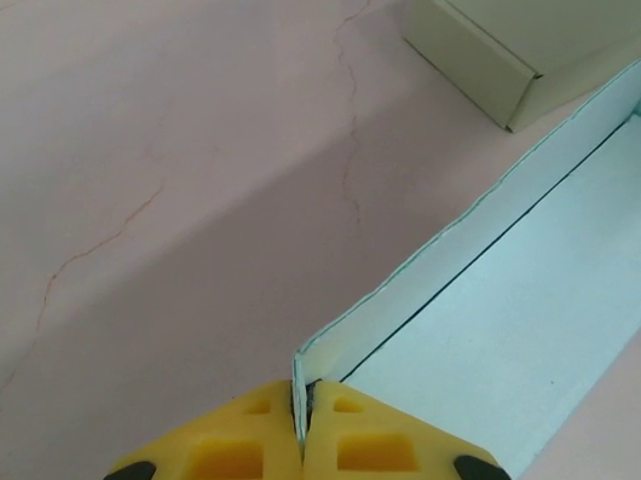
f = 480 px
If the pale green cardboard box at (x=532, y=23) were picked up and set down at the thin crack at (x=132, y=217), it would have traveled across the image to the left.
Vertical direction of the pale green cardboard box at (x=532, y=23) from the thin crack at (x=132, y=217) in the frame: up
